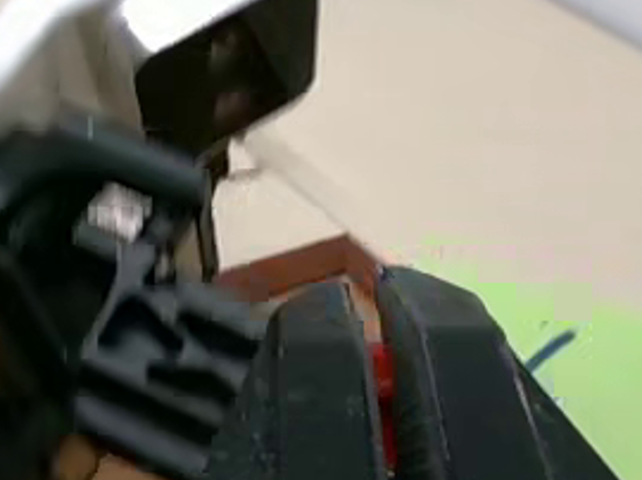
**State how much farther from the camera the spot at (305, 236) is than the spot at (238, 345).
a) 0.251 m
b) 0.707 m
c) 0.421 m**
a

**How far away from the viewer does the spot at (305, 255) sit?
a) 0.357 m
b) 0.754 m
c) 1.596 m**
a

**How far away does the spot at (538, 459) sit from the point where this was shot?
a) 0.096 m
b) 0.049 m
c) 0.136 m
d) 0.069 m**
d

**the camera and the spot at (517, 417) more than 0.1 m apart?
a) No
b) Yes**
a

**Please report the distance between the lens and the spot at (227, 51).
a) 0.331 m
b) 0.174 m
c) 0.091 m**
b

